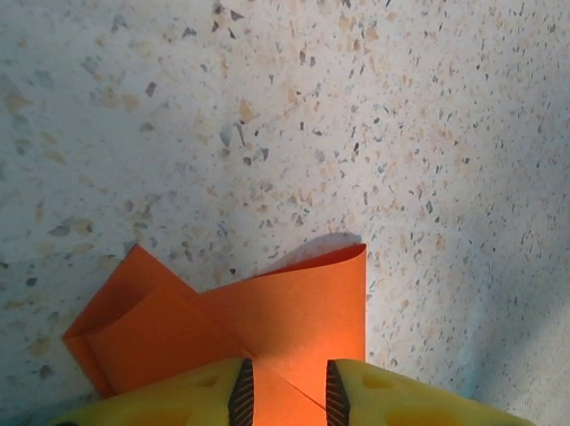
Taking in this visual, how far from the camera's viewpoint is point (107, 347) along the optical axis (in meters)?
0.071

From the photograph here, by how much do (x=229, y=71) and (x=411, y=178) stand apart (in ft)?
0.236

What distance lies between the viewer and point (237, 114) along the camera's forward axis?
0.086m

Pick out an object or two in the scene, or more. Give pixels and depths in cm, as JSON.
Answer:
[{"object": "folded layers", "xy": [261, 314], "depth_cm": 9.3}]

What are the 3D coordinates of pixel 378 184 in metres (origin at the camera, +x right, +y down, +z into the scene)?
(0.026, -0.008, 0.122)

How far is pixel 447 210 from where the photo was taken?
15.3cm

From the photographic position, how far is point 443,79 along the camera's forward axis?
13.8cm

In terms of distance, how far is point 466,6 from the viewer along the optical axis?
141 millimetres

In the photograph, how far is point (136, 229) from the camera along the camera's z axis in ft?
0.245

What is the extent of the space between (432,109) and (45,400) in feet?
0.407

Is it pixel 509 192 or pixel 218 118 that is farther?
pixel 509 192

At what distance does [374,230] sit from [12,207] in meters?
0.089

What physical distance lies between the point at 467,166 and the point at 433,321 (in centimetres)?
5.8

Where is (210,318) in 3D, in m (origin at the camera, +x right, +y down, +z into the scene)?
(-0.014, 0.020, 0.084)

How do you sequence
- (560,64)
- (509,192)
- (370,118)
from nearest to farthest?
(370,118) < (509,192) < (560,64)

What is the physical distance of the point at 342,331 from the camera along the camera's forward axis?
0.370ft

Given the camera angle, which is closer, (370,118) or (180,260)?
(180,260)

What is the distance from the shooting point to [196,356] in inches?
3.26
